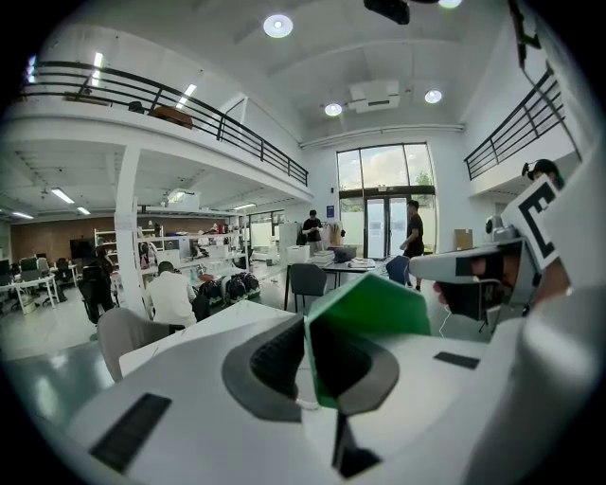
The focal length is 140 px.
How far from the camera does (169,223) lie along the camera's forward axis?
4.607m

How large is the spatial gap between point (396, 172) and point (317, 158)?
3.091m

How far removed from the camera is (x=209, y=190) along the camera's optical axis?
153.51 inches

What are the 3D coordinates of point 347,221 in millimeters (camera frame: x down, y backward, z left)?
(-830, -5185, -1698)

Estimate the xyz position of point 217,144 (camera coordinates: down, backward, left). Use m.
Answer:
(-1.704, -1.953, 1.469)

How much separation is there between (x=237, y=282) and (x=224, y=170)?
6.696 feet

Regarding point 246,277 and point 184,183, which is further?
point 184,183

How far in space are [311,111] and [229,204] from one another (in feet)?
15.816

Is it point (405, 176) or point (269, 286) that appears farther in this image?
point (405, 176)

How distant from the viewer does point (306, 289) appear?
162.7 cm

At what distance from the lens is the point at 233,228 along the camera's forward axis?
2.834 meters

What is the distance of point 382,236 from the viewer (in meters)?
4.705

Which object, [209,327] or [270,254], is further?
[270,254]

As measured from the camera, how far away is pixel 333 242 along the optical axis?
16.219 ft

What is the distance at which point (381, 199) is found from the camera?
15.186ft

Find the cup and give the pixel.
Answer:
(365, 312)

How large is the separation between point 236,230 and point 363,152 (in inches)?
204.42

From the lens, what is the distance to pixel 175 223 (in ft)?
15.782
